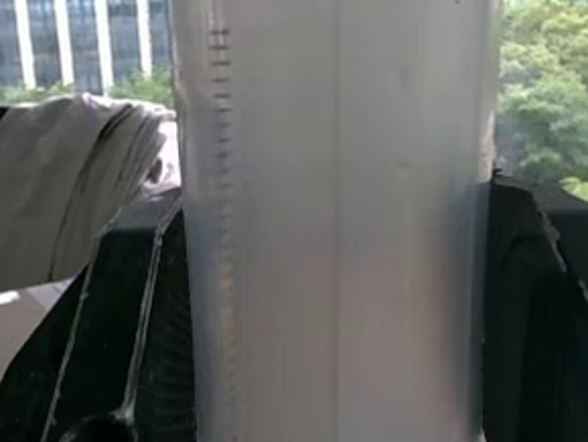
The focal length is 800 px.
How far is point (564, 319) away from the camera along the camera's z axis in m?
0.071

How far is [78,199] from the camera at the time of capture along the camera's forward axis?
1.064 metres

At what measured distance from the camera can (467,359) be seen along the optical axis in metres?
0.085

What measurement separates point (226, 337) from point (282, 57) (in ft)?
0.097

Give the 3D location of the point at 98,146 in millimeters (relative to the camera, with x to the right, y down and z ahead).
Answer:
(-271, -101, 1074)

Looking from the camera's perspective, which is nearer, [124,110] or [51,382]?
[51,382]

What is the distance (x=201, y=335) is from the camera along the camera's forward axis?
84mm

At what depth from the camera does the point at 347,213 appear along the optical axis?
3.04 inches

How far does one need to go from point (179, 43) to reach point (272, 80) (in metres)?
0.011

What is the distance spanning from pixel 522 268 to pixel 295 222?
0.022m

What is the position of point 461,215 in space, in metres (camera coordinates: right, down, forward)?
(0.016, -0.001, 0.081)

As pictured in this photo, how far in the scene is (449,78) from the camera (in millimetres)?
76

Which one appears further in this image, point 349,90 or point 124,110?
point 124,110

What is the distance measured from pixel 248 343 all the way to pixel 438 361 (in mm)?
20

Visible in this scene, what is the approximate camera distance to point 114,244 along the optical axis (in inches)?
3.08

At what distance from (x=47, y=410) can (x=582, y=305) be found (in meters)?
0.045

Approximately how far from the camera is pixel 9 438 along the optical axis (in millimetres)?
62

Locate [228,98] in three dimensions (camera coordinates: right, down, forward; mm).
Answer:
(-7, -12, 76)

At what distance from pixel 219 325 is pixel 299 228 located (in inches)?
0.56

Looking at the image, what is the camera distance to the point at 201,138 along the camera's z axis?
3.11 inches
